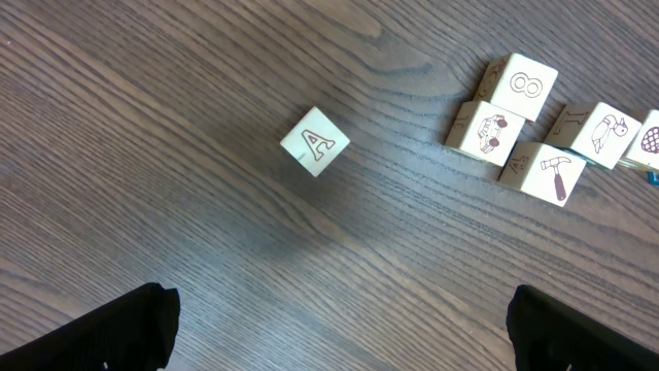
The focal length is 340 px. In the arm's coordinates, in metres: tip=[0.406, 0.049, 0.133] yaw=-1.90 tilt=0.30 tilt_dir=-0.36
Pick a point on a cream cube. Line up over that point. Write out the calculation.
Cream cube: pixel (486, 129)
Where the gripper would land: (327, 204)
Error right in the picture ≈ 0.091 m
Error up in the picture ≈ 0.052 m
Picture right, in the arm's axes = (cos(yaw), sin(yaw)) = (cos(-1.90), sin(-1.90)) = (-0.323, -0.946)
Picture up, in the arm's axes = (-sin(yaw), cos(yaw)) = (0.946, -0.323)
Move = error right × picture right + error up × picture up = 0.091 × (-0.323, -0.946) + 0.052 × (0.946, -0.323) = (0.020, -0.103) m
Target = tip + move = (0.406, 0.049) + (0.020, -0.103) = (0.426, -0.054) m
Length of the move = √(0.020² + (-0.103)²) = 0.105 m
Lined up already (within 0.02 m)? 0.105 ≥ 0.02, so no
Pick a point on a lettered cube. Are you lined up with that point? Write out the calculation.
Lettered cube: pixel (314, 142)
Where the gripper would land: (327, 204)
Error right in the picture ≈ -0.008 m
Error up in the picture ≈ 0.043 m
Picture right, in the arm's axes = (cos(yaw), sin(yaw)) = (cos(-1.90), sin(-1.90)) = (-0.323, -0.946)
Picture up, in the arm's axes = (-sin(yaw), cos(yaw)) = (0.946, -0.323)
Move = error right × picture right + error up × picture up = -0.008 × (-0.323, -0.946) + 0.043 × (0.946, -0.323) = (0.043, -0.006) m
Target = tip + move = (0.406, 0.049) + (0.043, -0.006) = (0.449, 0.043) m
Length of the move = √(0.043² + (-0.006)²) = 0.043 m
Lined up (within 0.02 m)? 0.043 ≥ 0.02, so no
